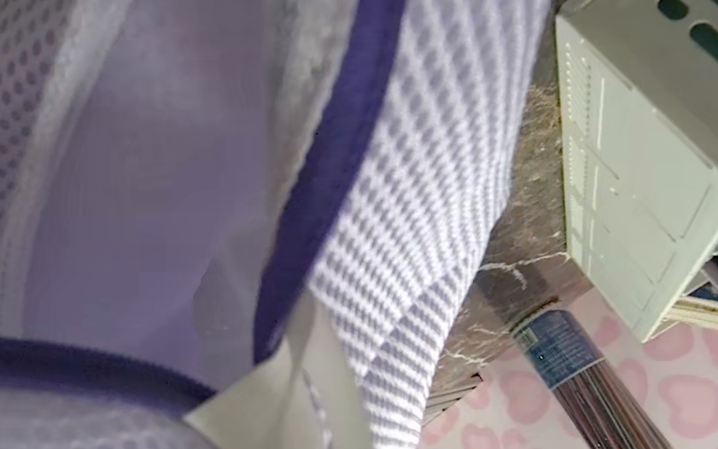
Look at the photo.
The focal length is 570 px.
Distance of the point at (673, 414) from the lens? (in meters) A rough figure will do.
0.76 m
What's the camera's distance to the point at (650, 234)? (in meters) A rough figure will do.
0.30 m
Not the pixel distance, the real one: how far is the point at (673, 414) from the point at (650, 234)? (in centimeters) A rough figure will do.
57 cm
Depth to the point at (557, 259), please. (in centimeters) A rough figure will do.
52 cm
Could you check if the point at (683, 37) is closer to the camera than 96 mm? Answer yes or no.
no
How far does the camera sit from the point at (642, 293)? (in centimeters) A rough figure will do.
38 cm
